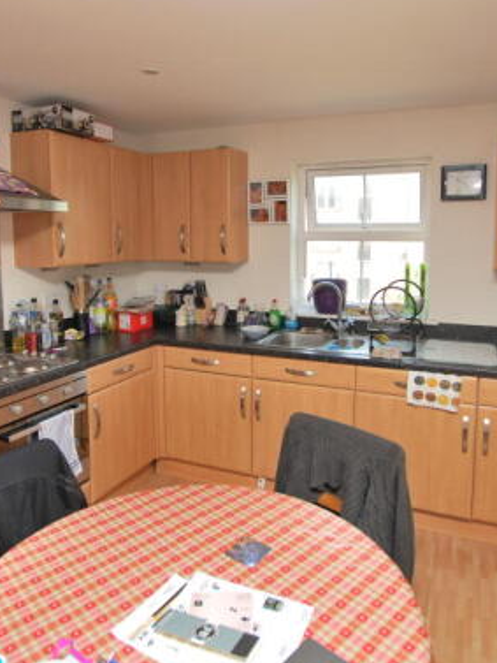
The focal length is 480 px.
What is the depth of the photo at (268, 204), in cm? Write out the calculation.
Edges: (268, 180), (268, 224)
True span ≈ 29.9 cm
Span in the image = 224 − 180 = 44 px
Depth = focal length × true span ÷ span in the image = 480 × 29.9 ÷ 44 = 326.2 cm
